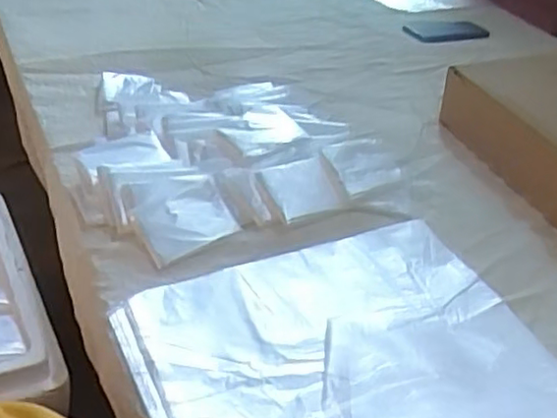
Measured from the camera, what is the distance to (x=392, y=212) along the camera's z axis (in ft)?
2.146

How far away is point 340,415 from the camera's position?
1.509ft

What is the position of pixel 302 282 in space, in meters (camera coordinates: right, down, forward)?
(0.021, 0.065, 0.569)

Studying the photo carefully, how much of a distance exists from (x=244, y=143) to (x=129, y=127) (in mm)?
142

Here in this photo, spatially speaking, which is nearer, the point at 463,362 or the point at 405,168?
the point at 463,362

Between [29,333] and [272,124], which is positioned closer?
[29,333]

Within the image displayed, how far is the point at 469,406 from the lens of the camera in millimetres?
467

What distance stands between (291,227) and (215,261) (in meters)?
0.082

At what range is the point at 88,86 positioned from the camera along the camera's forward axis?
834mm

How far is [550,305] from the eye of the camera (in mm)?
565

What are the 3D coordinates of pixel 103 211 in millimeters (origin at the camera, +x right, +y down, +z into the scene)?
(-161, 3, 615)

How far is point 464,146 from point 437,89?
14.5cm

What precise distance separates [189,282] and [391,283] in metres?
0.177

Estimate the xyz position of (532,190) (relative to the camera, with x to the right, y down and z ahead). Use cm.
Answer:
(27.3, -2.0, 67.8)

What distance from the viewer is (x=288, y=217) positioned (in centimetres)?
62.3

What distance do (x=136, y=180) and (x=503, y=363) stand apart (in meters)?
0.367

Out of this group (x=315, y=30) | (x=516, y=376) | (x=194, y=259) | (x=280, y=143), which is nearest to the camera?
(x=516, y=376)

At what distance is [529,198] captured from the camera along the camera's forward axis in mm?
682

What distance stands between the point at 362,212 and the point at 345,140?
91 millimetres

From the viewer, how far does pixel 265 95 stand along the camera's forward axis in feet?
2.537

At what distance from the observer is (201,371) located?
19.01 inches

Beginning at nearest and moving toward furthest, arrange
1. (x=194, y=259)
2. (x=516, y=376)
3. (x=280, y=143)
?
1. (x=516, y=376)
2. (x=194, y=259)
3. (x=280, y=143)

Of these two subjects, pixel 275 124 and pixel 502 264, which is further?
pixel 275 124
